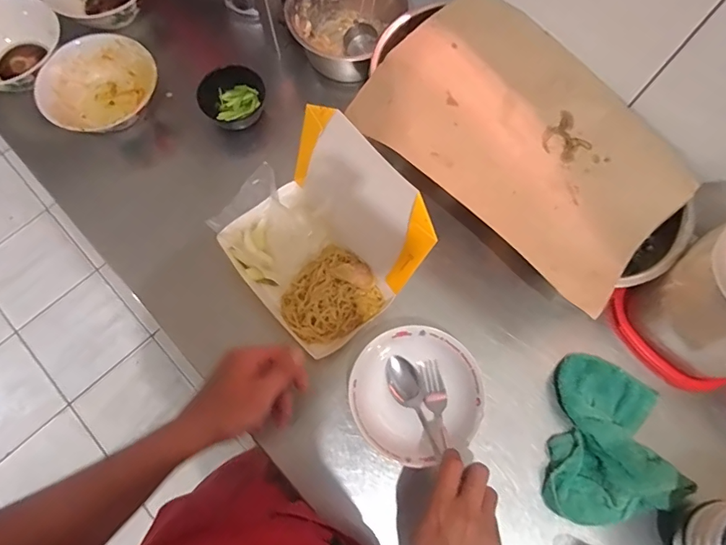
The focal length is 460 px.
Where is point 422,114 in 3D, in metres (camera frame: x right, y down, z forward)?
(0.069, -0.182, 0.532)

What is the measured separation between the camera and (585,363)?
0.56m

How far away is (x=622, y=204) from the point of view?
53.9 centimetres

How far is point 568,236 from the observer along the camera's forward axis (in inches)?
19.85

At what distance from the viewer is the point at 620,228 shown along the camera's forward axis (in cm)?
52.9

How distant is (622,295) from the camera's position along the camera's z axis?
1.879ft

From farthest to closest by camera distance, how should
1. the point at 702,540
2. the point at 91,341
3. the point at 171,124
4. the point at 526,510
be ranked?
1. the point at 91,341
2. the point at 171,124
3. the point at 526,510
4. the point at 702,540

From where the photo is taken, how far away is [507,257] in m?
0.60

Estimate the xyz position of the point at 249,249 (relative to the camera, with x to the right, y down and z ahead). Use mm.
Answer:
(-144, -29, 576)

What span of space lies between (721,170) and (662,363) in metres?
0.24

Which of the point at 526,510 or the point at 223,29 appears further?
the point at 223,29

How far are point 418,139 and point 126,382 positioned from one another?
1.29 m

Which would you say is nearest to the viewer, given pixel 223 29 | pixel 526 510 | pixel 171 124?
pixel 526 510

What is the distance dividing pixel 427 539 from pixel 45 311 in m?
1.51

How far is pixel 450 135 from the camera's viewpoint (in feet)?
1.72

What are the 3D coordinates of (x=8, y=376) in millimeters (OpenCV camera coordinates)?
(-1083, 317, 1374)

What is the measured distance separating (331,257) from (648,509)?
0.45 m

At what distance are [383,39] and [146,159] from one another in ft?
1.32

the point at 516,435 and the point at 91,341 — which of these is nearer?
the point at 516,435

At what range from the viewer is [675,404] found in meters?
0.56

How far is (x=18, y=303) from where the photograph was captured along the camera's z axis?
1.46 metres

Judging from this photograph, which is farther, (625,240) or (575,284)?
(625,240)

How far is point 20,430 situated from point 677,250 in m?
1.65
